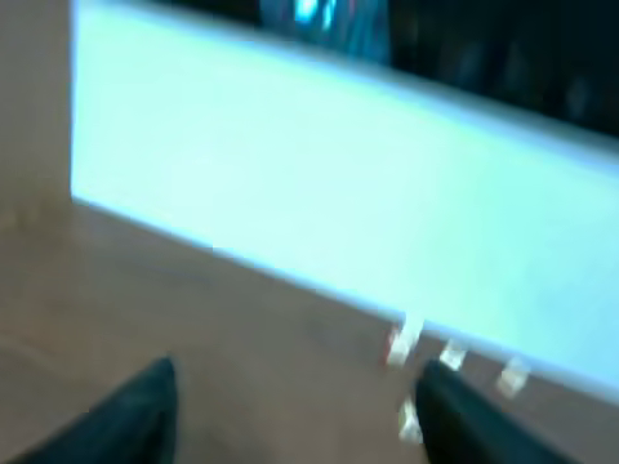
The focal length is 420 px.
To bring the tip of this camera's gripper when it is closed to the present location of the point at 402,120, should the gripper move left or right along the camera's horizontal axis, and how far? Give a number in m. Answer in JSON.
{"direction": "right", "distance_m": 0.138}

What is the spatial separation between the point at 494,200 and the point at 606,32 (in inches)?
10.06

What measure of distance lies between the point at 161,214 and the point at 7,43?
1.114 ft

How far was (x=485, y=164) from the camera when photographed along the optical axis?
61.3cm

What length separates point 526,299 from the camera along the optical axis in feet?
2.250

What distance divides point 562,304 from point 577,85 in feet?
1.100

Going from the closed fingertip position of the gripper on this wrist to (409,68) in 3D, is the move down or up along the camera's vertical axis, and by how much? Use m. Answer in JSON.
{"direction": "up", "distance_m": 0.272}

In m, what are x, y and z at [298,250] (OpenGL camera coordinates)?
(-0.020, -0.033, -0.737)

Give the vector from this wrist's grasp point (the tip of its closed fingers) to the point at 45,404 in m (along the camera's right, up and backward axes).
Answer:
(-0.280, -0.151, -0.342)

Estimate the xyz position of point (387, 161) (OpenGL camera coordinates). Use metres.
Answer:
(0.118, 0.107, -0.640)

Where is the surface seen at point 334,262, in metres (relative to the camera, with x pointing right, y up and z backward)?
(0.043, -0.053, -0.731)

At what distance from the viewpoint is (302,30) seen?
0.619m

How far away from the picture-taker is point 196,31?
2.016 ft

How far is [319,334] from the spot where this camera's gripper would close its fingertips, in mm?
572

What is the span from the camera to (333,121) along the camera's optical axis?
2.072ft

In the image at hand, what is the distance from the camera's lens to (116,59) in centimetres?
65.4

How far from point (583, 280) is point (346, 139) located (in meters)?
0.428

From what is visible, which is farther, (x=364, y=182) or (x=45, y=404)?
(x=364, y=182)

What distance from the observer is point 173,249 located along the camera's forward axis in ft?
2.423

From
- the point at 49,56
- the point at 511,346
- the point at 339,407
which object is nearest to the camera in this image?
the point at 339,407

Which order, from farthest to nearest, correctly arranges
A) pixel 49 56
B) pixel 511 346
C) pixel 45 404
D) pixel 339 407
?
pixel 511 346, pixel 49 56, pixel 339 407, pixel 45 404

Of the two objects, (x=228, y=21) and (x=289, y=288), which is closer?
(x=228, y=21)

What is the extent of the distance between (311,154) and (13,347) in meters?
0.473

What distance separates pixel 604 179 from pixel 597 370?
342 mm

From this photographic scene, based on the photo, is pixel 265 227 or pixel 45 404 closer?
pixel 45 404

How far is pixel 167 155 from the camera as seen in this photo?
0.711 meters

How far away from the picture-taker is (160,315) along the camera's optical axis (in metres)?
0.593
